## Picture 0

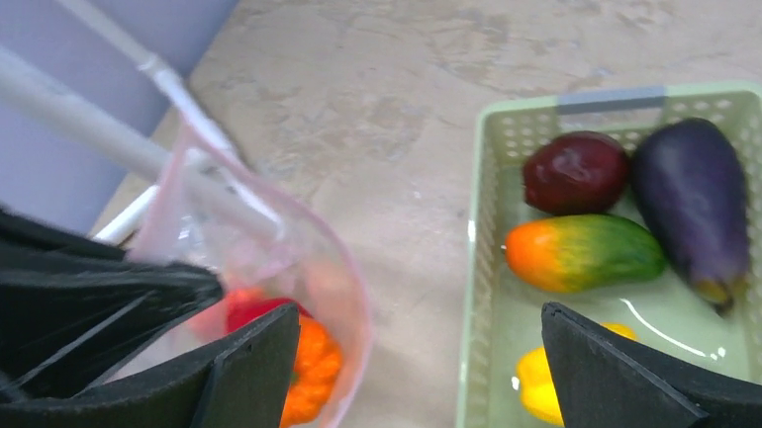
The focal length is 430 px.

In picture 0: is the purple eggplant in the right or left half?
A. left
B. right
B.

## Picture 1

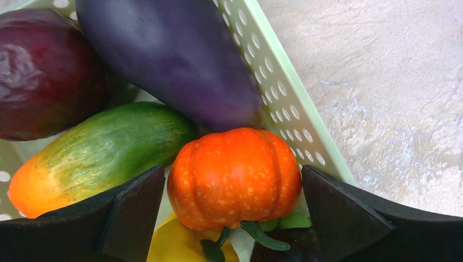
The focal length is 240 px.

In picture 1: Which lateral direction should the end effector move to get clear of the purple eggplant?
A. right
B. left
A.

